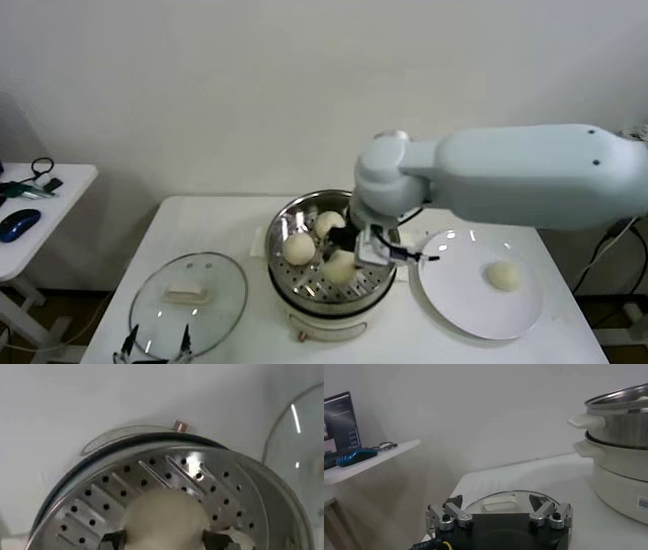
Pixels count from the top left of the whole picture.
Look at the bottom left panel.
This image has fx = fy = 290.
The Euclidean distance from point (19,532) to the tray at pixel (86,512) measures 19.7 cm.
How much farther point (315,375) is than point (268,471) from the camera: 24.4 cm.
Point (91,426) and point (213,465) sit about 19.8 cm from each other.
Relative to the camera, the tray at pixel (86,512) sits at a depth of 30.2 cm.
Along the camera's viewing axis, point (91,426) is 43.0 cm out.
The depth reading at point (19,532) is 43.2 cm.
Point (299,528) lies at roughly 30.1 cm from the camera.
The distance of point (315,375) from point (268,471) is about 33.2 cm.
